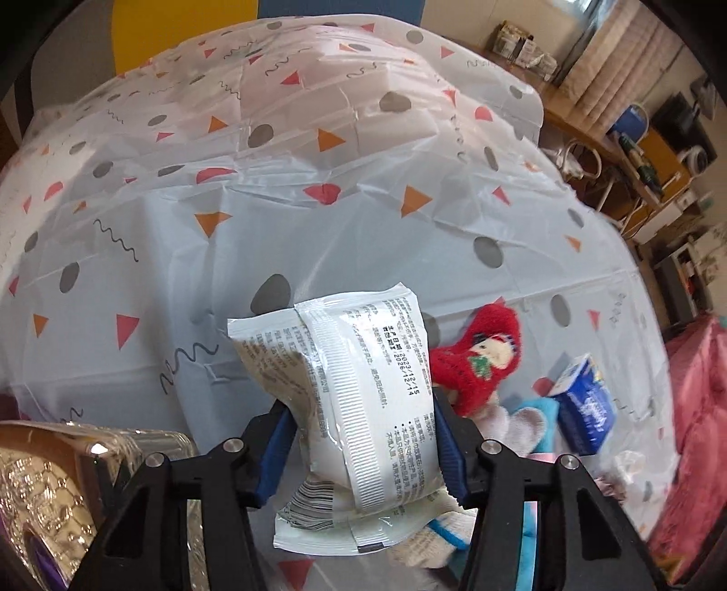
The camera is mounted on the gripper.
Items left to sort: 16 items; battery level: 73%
Query: Camera-to-spot located at (350, 409) range?
Result: 92 mm
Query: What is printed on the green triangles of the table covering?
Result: The triangles are orange and red, not green.
Query: Give me the depth of the surface at (305, 116).
Result: 230 mm
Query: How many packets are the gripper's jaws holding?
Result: The gripper's jaws are holding one packet.
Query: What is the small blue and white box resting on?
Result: The patterned table covering
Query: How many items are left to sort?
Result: 16 items
